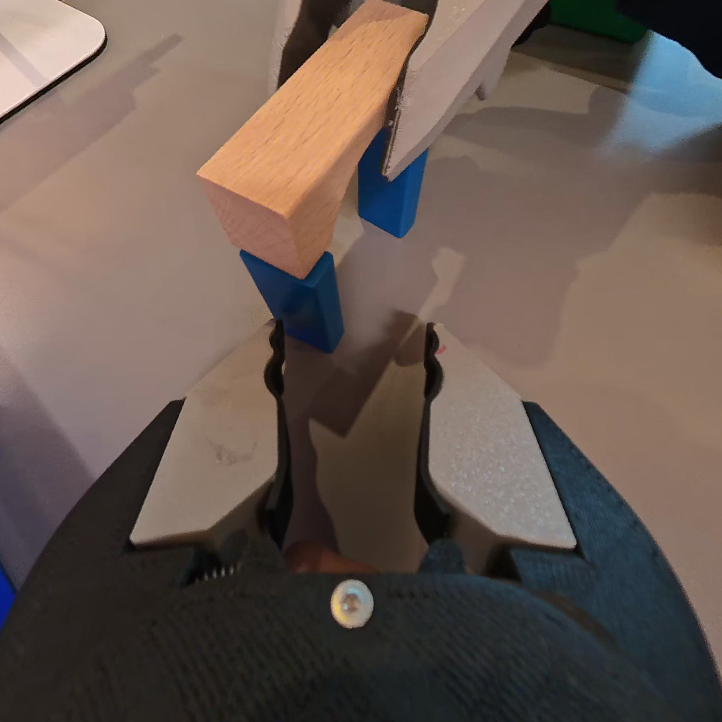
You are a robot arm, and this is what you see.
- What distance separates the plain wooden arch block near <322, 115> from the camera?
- ~0.097 meters.
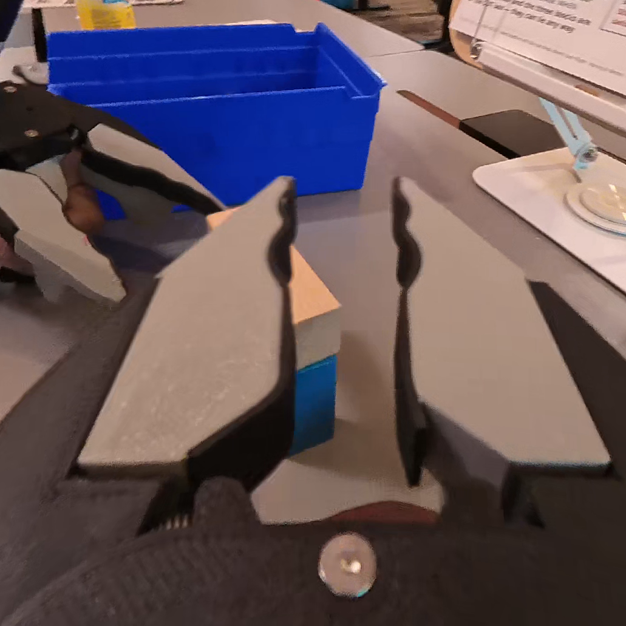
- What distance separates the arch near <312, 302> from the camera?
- ~0.206 meters.
